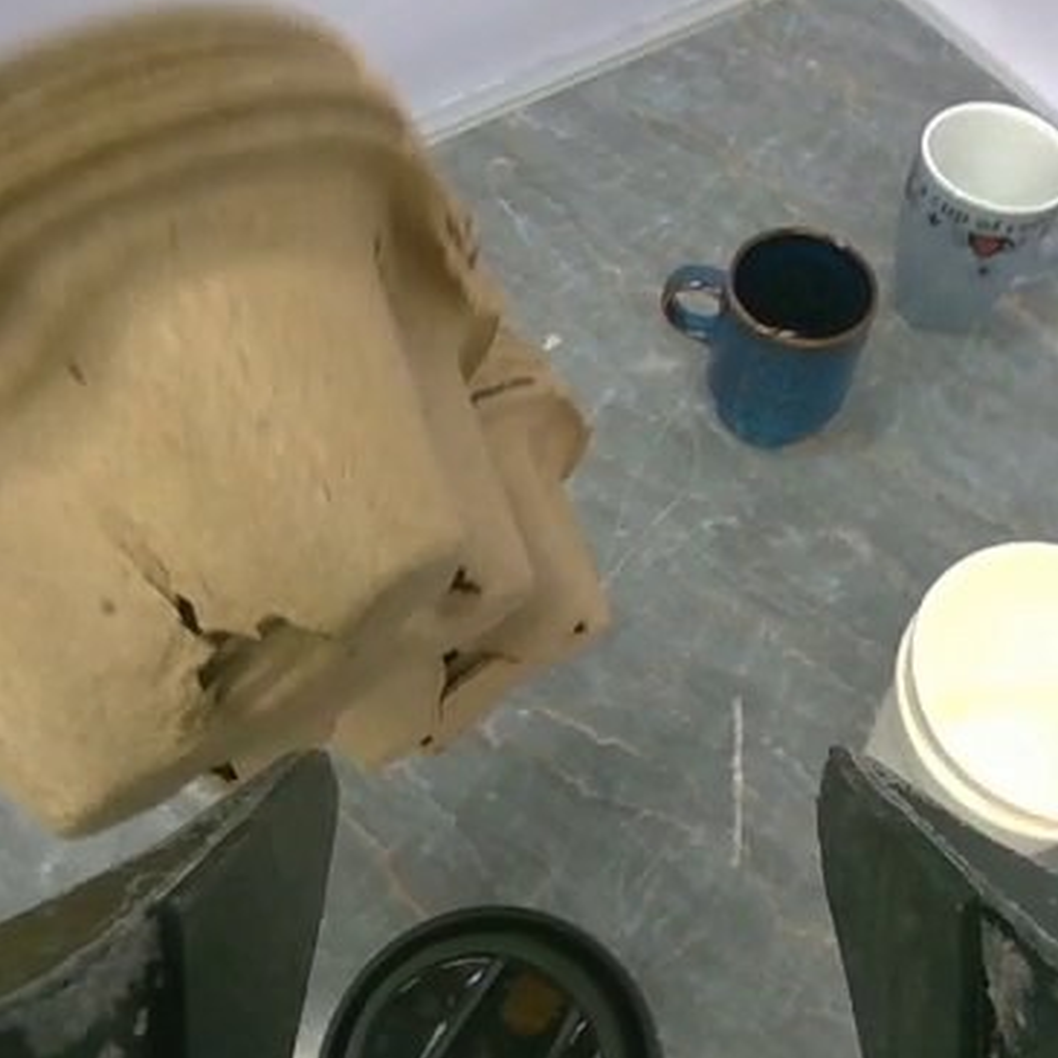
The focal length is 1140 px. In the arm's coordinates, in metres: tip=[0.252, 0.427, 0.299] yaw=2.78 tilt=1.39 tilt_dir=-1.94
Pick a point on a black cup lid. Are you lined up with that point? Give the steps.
Black cup lid: at (491, 1053)
Where the gripper would land if it went straight down: (542, 1015)
Error right in the image ≈ -0.013 m
Error up in the image ≈ -0.009 m
Image right, in the arm's axes = (cos(yaw), sin(yaw)) = (cos(2.78), sin(2.78)) = (-0.935, 0.354)
Image up, in the arm's axes = (-sin(yaw), cos(yaw)) = (-0.354, -0.935)
Move = error right × image right + error up × image up = -0.013 × (-0.935, 0.354) + (-0.009) × (-0.354, -0.935) = (0.015, 0.004) m
New position = tip + move = (0.252, 0.427) + (0.015, 0.004) = (0.267, 0.431) m
Length of the move = √(0.015² + 0.004²) = 0.016 m
Lined up (within 0.02 m)? 0.016 < 0.02, so yes
